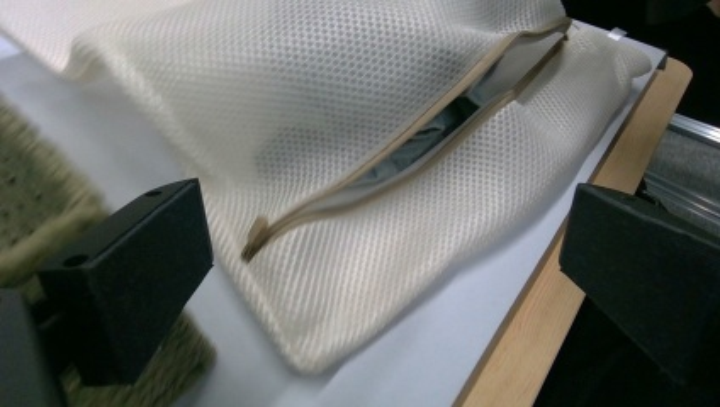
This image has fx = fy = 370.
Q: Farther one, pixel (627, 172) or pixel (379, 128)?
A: Pixel (627, 172)
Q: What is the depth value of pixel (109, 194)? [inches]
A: 9.4 in
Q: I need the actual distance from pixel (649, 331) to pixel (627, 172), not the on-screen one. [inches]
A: 10.6 in
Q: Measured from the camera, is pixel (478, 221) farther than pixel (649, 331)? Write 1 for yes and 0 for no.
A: 1
